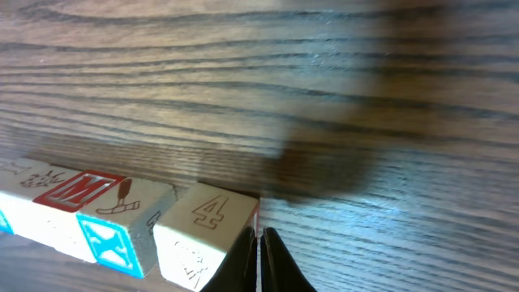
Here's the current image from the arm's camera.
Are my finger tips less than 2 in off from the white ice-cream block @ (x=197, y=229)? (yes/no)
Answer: Yes
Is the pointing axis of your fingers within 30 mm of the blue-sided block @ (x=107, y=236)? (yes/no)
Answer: No
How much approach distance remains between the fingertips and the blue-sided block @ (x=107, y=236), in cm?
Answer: Looks like 1.1 cm.
